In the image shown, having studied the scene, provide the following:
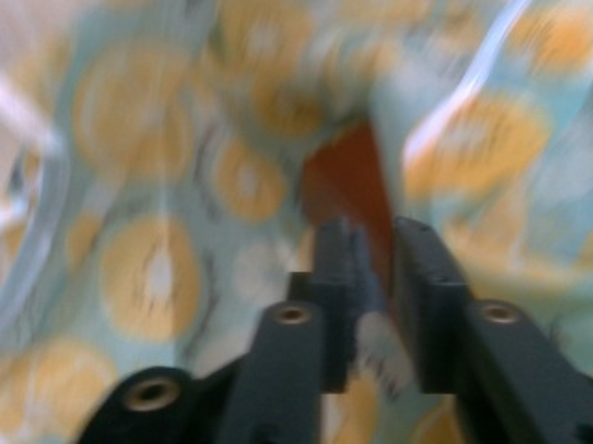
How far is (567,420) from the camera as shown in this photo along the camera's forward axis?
0.04 meters

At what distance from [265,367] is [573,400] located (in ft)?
0.12

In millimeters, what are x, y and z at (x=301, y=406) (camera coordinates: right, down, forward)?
(1, 22, 48)

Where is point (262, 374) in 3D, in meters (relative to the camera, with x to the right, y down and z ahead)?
(-0.004, 0.020, 0.054)

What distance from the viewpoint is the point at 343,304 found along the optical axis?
74 mm

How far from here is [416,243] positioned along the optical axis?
0.279 ft

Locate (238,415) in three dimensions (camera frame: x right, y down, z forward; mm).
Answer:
(-7, 22, 47)

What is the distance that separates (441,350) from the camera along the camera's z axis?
0.07 m

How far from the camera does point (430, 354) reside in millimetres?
69

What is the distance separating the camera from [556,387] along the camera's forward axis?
4.5 centimetres

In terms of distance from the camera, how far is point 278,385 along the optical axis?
52 mm

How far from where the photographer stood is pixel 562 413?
1.67 inches

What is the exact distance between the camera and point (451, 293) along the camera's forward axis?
2.69 inches
